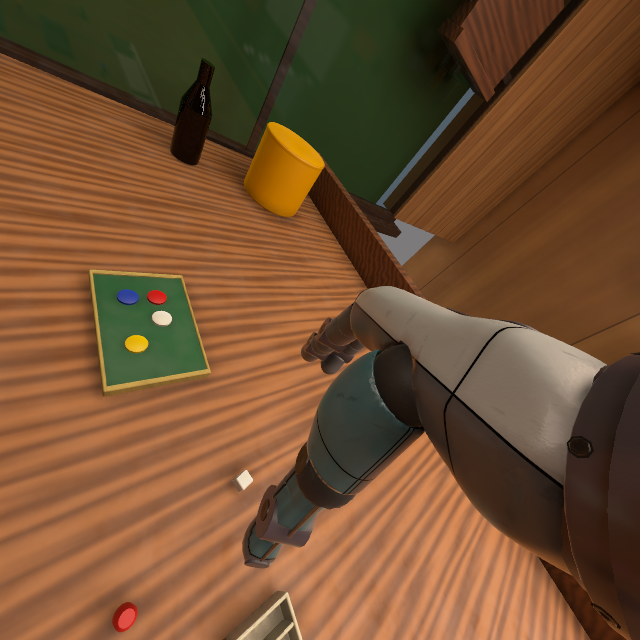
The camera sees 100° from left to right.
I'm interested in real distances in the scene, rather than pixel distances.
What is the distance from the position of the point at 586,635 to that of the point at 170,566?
0.820 meters

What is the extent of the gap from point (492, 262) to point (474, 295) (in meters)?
0.291

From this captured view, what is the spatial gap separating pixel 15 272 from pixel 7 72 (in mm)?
531

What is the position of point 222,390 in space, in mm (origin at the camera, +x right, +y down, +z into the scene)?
(-147, 107, 403)

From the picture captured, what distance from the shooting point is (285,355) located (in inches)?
20.15

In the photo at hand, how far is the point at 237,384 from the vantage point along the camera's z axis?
0.422m

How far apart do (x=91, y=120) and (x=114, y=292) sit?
500 mm

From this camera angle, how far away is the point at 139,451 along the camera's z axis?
30.6 centimetres

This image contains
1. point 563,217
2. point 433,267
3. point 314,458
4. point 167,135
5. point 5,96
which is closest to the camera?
point 314,458

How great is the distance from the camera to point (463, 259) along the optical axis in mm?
2311

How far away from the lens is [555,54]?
3.841 feet

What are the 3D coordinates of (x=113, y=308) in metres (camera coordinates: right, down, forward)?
(-0.287, -0.016, 0.370)

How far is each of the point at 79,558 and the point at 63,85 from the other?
91.1 cm

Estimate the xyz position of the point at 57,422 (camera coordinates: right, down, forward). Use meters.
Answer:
(-0.278, 0.109, 0.282)

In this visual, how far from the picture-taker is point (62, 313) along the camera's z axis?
0.343m

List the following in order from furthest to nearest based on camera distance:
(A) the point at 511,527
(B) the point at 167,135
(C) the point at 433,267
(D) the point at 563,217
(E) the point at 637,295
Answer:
(C) the point at 433,267
(D) the point at 563,217
(E) the point at 637,295
(B) the point at 167,135
(A) the point at 511,527

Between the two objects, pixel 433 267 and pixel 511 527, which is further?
pixel 433 267

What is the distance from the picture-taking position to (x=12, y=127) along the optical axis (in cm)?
46.4

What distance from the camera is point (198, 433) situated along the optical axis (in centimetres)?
35.1

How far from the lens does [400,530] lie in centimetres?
43.4

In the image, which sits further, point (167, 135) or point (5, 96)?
point (167, 135)

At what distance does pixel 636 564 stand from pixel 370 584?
0.457 meters

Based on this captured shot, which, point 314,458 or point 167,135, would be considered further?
point 167,135
